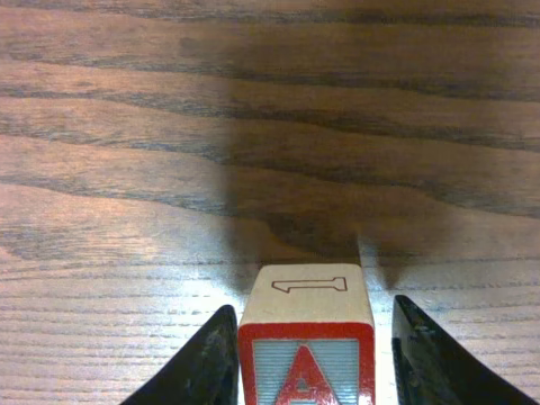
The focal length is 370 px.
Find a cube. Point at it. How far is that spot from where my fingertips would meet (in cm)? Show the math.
Where the fingertips would meet: at (304, 334), depth ≈ 9.5 cm
Cube: at (305, 342), depth ≈ 7.7 cm
Ahead = object depth - fingertip depth = 7.7 - 9.5 = -1.8 cm
Right of the fingertips ≈ 0.0 cm
Down from the fingertips ≈ -0.5 cm
Distance = √(ahead² + right² + down²) = √((-1.8)² + 0.0² + (-0.5)²) = 1.9 cm
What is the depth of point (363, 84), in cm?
9.3
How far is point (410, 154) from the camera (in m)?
0.10
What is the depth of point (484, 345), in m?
0.11
